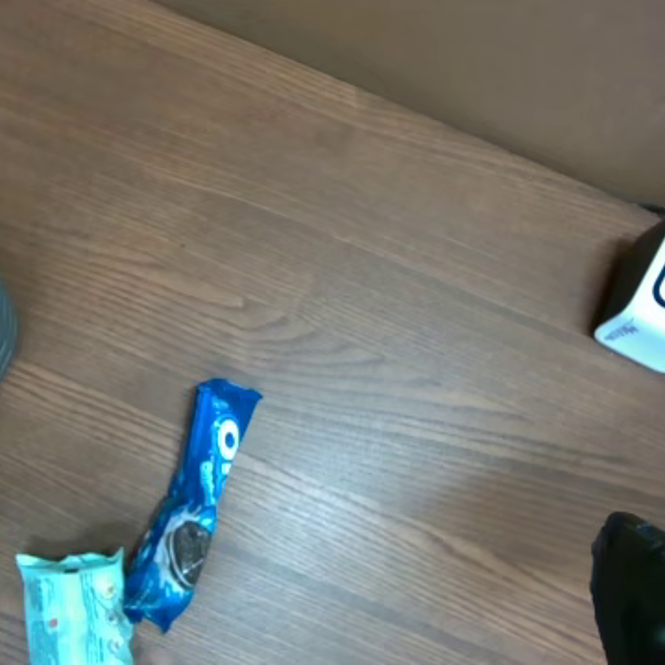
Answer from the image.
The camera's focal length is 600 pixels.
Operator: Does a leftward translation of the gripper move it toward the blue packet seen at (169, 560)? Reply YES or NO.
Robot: YES
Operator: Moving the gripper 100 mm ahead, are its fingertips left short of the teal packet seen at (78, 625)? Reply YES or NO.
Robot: YES
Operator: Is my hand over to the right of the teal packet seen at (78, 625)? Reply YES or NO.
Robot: YES
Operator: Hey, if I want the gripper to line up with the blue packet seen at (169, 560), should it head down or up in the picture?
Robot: down
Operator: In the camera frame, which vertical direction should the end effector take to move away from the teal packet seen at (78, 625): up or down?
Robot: up
